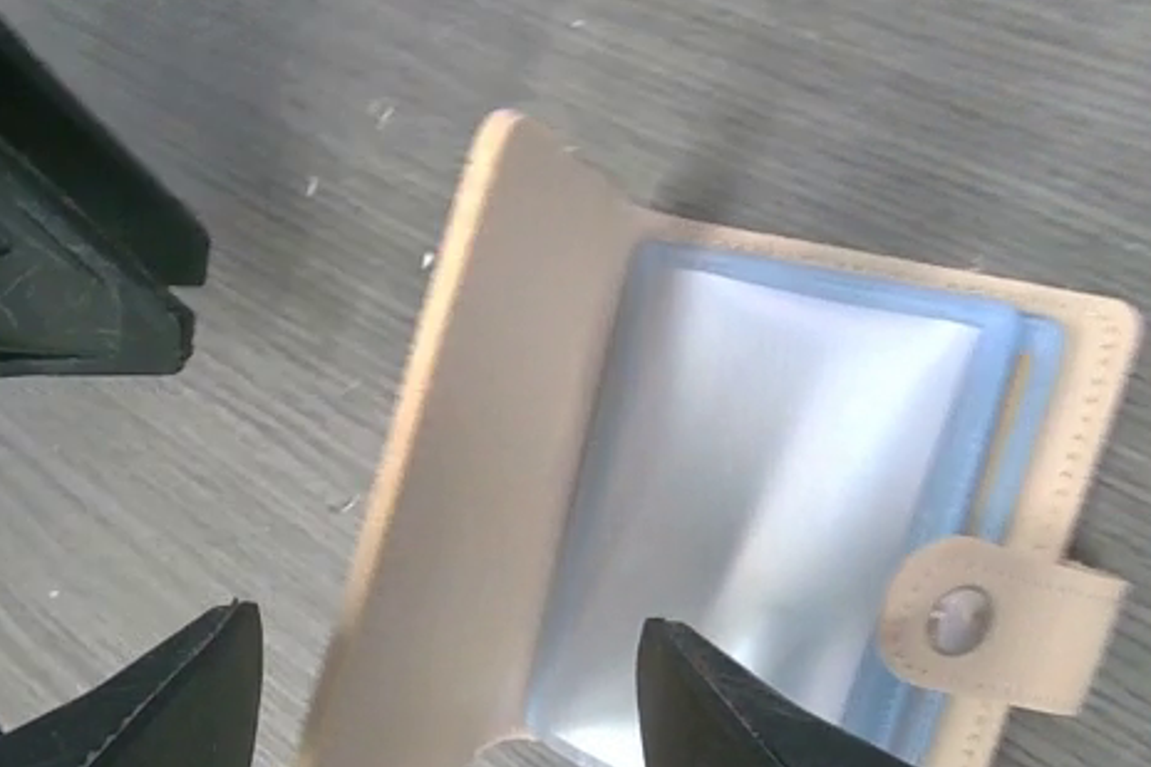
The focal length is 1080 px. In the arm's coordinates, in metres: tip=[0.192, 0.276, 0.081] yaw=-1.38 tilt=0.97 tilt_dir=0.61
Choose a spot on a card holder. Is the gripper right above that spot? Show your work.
Card holder: at (457, 614)
Spot straight below the gripper: (621, 596)
Offset right in the picture ≈ -0.014 m
Offset up in the picture ≈ 0.000 m
Picture right, in the arm's axes = (cos(yaw), sin(yaw)) = (cos(-1.38), sin(-1.38)) = (0.190, -0.982)
Picture up, in the arm's axes = (-sin(yaw), cos(yaw)) = (0.982, 0.190)
Move = offset right * picture right + offset up * picture up = -0.014 * (0.190, -0.982) + 0.000 * (0.982, 0.190) = (-0.003, 0.014) m
Goal = tip + move = (0.192, 0.276) + (-0.003, 0.014) = (0.189, 0.290) m
Distance to move = sqrt((-0.003)^2 + 0.014^2) = 0.014 m
Lined up (within 0.02 m)? 0.014 < 0.02, so yes
